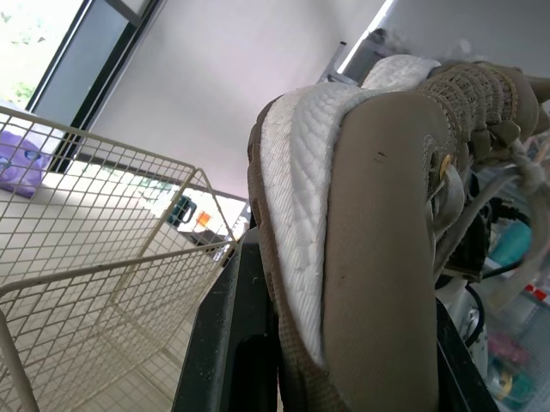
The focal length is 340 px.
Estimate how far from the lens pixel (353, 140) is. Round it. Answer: Depth: 0.08 metres.
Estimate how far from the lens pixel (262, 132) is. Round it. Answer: Depth: 0.08 metres.
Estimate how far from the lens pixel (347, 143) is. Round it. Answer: Depth: 0.08 metres.
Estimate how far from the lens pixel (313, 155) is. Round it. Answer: Depth: 0.07 metres.
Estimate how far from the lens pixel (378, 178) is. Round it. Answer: Depth: 0.07 metres.
